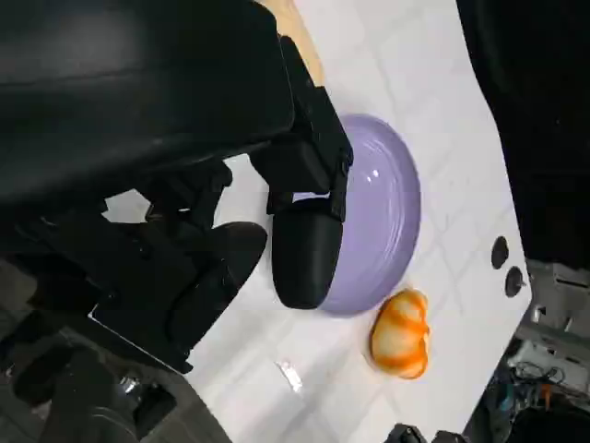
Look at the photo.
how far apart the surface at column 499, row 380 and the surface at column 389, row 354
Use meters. Around 0.644 m
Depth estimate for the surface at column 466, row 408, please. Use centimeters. Around 56.5 cm
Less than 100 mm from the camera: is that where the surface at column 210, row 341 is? No
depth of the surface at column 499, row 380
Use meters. Around 0.857 m
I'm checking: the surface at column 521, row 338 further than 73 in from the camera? No
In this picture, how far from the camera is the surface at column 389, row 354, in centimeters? Around 39.2 cm
